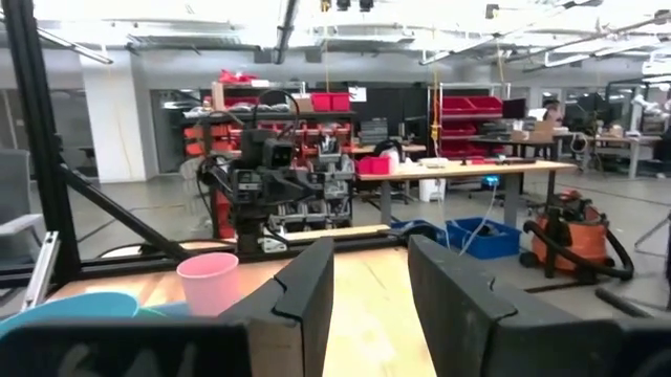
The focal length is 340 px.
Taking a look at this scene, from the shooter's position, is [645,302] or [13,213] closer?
[13,213]

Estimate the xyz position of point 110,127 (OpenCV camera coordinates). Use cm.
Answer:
(-341.5, -95.3, 506.1)

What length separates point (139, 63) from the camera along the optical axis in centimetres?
504.2

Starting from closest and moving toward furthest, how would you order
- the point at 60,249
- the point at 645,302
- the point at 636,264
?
the point at 60,249 < the point at 645,302 < the point at 636,264

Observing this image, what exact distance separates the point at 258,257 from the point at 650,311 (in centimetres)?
239.9

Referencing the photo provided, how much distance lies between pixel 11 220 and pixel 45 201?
4.892 feet

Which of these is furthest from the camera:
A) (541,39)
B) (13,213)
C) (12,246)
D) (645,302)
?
(541,39)

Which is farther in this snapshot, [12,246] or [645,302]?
[645,302]

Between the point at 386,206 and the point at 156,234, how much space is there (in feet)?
7.511

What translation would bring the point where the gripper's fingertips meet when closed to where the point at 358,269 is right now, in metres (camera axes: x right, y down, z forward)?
(0.033, 0.147, 0.599)

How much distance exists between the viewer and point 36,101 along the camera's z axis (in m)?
0.606

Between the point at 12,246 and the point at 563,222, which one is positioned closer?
the point at 12,246

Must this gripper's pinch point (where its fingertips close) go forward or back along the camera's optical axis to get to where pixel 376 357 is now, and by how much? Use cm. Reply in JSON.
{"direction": "forward", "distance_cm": 33.0}

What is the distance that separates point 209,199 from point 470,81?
441.6 centimetres

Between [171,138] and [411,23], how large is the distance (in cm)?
402.9

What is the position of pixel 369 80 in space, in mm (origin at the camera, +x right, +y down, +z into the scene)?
(502, -1703, 5223)

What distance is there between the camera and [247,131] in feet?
2.133

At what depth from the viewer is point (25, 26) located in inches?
23.30

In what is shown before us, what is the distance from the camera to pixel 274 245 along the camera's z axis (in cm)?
79.3

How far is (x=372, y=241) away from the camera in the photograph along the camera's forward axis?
0.828 m

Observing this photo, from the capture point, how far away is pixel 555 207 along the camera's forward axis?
2443 millimetres

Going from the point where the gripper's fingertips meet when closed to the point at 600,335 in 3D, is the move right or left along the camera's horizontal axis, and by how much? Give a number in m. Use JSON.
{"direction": "right", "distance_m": 0.019}

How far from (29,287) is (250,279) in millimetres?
378

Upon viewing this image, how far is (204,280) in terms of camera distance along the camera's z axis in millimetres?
448

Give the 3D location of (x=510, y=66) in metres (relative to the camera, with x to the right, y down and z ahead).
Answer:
(2.675, -1.917, 5.197)

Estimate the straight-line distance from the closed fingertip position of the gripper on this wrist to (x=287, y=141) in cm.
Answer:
55.0

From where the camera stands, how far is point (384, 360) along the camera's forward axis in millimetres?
432
